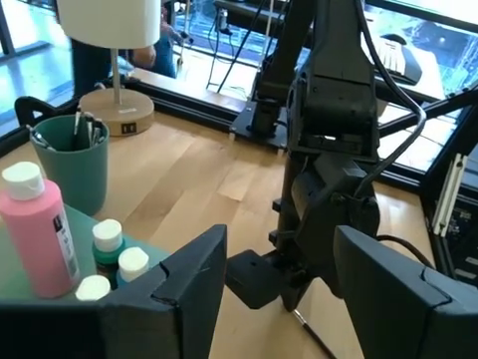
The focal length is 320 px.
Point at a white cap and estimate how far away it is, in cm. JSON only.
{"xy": [22, 176], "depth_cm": 26.9}
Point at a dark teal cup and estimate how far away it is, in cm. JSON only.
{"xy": [75, 169], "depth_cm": 38.5}
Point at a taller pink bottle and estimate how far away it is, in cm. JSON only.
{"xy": [29, 199], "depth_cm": 27.9}
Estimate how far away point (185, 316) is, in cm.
6.3
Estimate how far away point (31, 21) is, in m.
3.186
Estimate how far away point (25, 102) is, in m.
0.585
